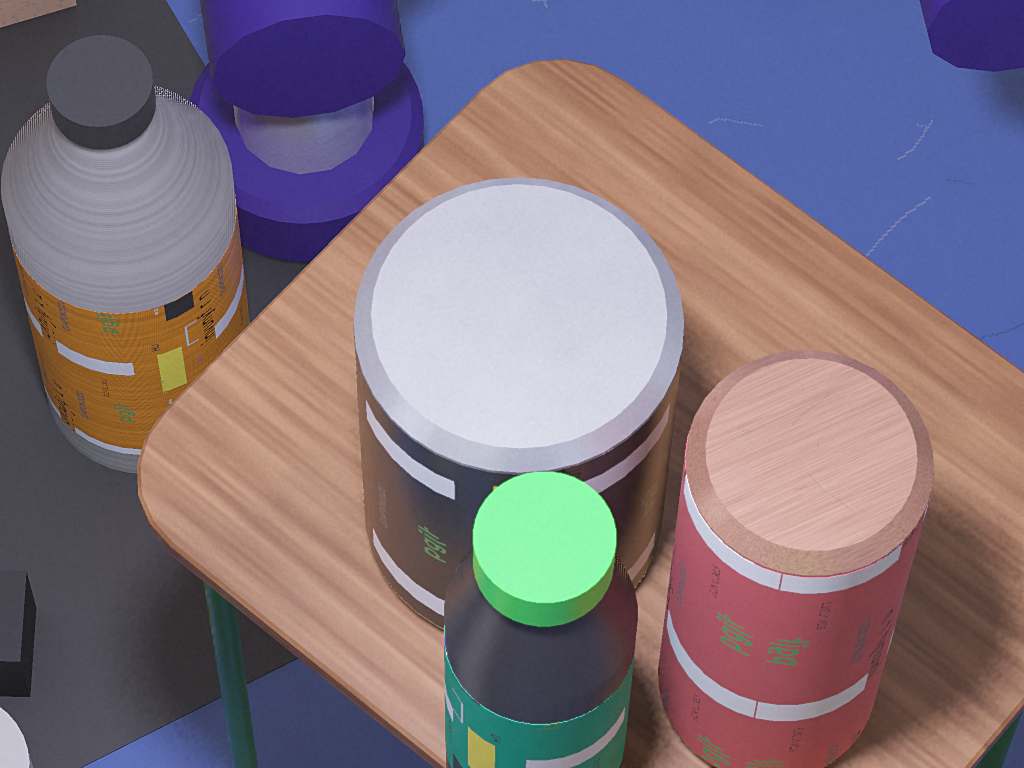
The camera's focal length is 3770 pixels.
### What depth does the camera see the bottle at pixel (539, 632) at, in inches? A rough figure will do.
32 inches.

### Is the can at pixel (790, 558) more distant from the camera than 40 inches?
No.

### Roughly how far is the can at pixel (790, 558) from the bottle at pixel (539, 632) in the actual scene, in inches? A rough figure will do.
2 inches.

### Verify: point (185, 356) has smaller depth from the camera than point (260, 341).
No.

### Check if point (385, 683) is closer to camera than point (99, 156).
Yes.

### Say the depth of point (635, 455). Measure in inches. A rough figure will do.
33 inches.

